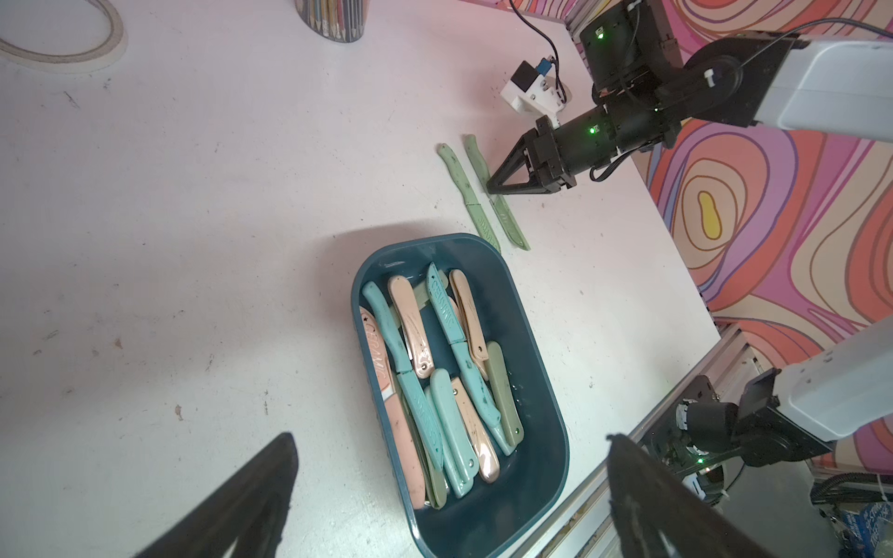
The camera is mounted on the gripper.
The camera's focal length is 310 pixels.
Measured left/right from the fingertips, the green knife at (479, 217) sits 41 millimeters to the right.
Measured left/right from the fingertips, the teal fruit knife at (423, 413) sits 22 millimeters to the left.
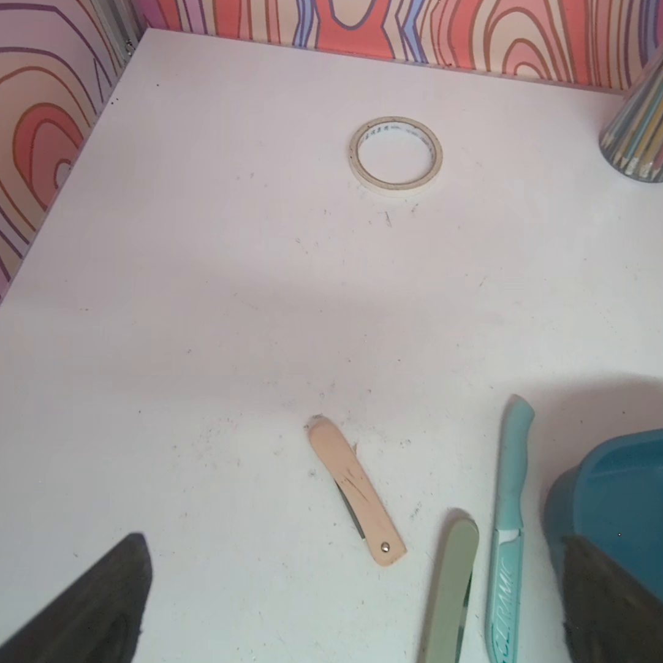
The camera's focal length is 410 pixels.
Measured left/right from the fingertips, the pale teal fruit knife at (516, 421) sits 123 millimeters to the right.
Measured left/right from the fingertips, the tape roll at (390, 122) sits 42 millimeters to the right.
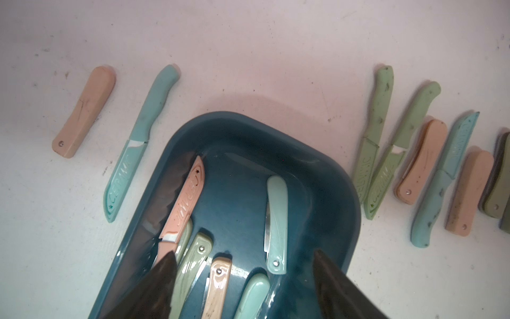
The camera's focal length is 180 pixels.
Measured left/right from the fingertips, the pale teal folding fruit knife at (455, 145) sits 252 millimeters to the right.
